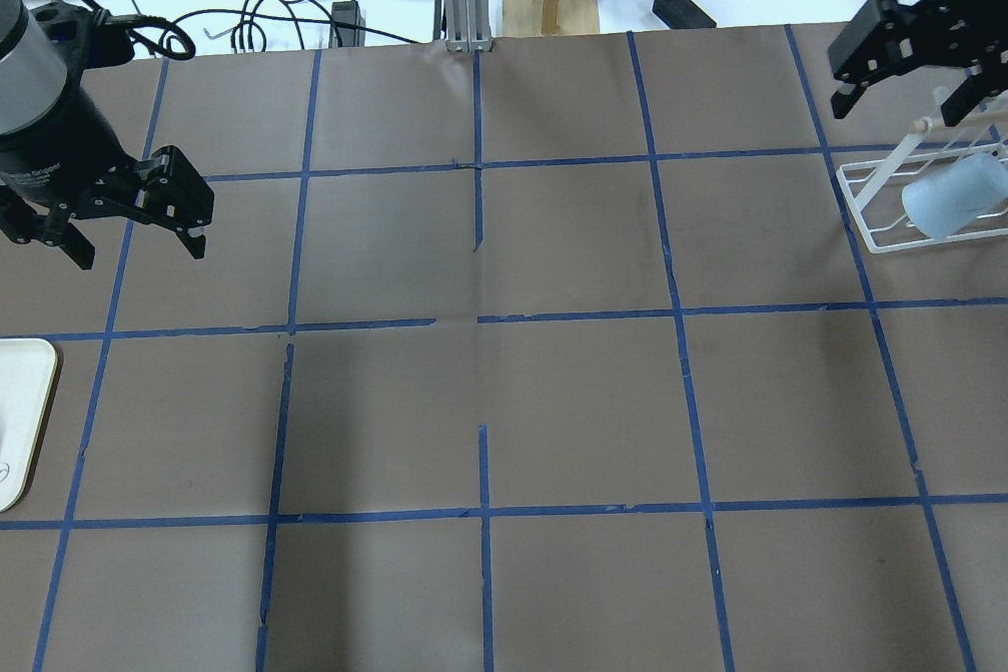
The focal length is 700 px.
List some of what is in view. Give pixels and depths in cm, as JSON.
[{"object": "wooden mug tree stand", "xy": [552, 12], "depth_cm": 114.1}, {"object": "black power adapter", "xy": [678, 11], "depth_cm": 115.6}]
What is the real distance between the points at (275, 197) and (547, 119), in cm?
40.1
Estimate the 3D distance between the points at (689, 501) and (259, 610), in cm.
48.4
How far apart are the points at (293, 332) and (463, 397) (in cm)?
23.7
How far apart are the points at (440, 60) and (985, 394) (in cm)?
83.9
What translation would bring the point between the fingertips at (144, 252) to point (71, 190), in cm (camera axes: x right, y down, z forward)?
1.0, -2.6, -12.1
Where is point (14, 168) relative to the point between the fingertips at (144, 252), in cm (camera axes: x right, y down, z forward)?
-1.2, -3.4, -14.5
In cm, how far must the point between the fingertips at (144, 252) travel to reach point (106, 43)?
16.3
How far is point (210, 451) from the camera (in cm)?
83.1
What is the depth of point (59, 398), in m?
0.870
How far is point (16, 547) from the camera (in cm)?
80.0
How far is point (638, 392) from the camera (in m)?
0.833
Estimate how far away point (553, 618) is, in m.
0.737
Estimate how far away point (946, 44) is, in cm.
47.4
